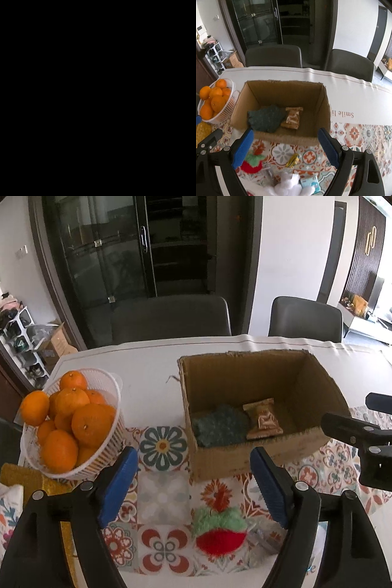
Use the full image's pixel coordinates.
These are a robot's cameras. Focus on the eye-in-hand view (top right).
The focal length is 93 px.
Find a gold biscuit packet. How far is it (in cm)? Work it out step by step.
Location: (292, 117)
Opposite edges: (289, 128), (294, 107)
Span in pixels = √((294 - 289)² + (128 - 107)²) = 22 px
True span ≈ 7.8 cm
Distance = focal length × true span / span in pixels = 93 × 7.8 / 22 = 33.0 cm
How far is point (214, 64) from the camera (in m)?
1.372
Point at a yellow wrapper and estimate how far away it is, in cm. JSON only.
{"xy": [292, 158], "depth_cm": 26.3}
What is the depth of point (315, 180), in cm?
20.6
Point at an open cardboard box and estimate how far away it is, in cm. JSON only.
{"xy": [284, 138], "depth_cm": 17.6}
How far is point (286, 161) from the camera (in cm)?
27.5
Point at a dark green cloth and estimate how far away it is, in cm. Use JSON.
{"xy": [266, 119], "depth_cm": 30.5}
